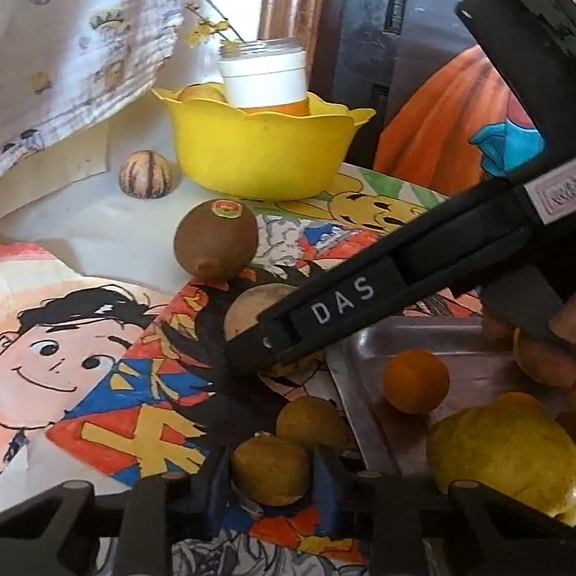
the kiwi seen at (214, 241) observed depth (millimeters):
265
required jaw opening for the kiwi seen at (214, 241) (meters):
0.05
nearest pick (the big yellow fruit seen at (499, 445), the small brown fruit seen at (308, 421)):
big yellow fruit
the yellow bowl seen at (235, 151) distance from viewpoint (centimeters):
36
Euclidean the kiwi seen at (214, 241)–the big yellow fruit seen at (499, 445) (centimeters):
20
